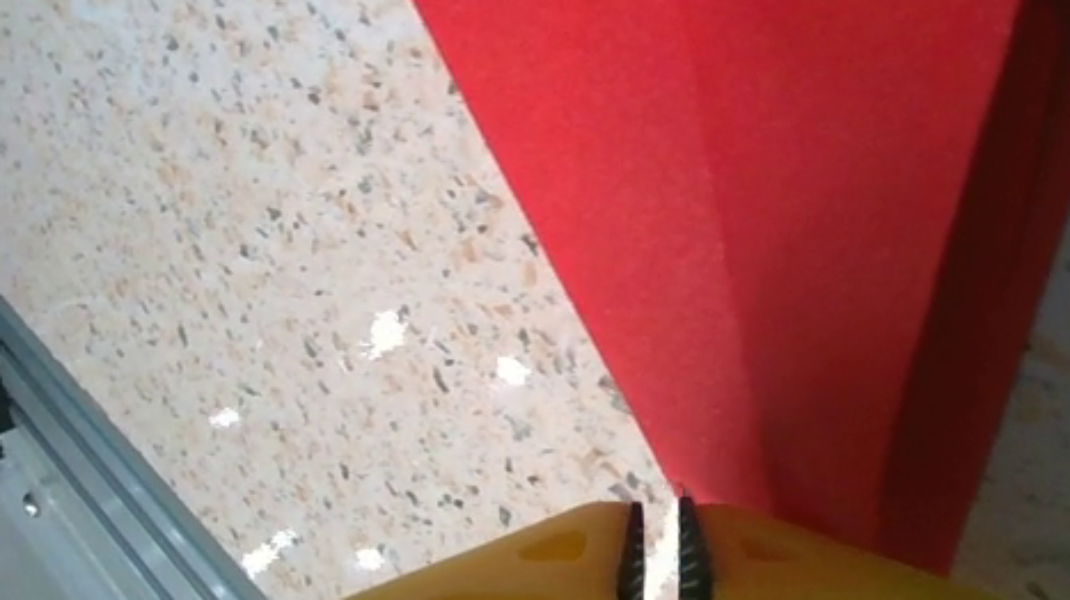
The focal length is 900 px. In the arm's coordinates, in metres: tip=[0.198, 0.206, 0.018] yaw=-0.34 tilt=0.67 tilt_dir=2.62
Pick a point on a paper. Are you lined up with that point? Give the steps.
Paper: at (830, 1)
Going straight down, the gripper lands at: (724, 491)
Gap right in the image ~ 0.011 m
Gap up in the image ~ 0.056 m
Image right, in the arm's axes = (cos(yaw), sin(yaw)) = (cos(-0.34), sin(-0.34)) = (0.943, -0.333)
Image up, in the arm's axes = (-sin(yaw), cos(yaw)) = (0.333, 0.943)
Move = gap right * image right + gap up * image up = 0.011 * (0.943, -0.333) + 0.056 * (0.333, 0.943) = (0.029, 0.049) m
Goal = tip + move = (0.198, 0.206) + (0.029, 0.049) = (0.227, 0.255) m
Distance to move = sqrt(0.029**2 + 0.049**2) = 0.057 m
Lined up (within 0.02 m)? 0.057 >= 0.02, so no
